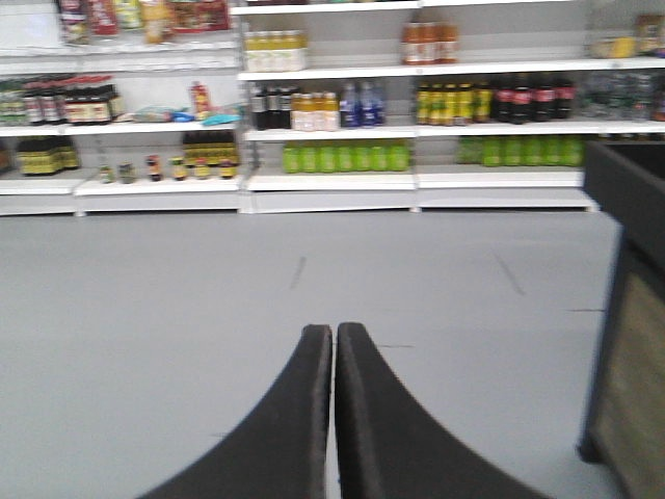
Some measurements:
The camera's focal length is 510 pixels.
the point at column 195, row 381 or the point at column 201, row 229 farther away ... the point at column 201, row 229
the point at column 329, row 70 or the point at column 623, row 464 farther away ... the point at column 329, row 70
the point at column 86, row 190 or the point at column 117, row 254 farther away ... the point at column 86, row 190
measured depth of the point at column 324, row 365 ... 0.09 metres
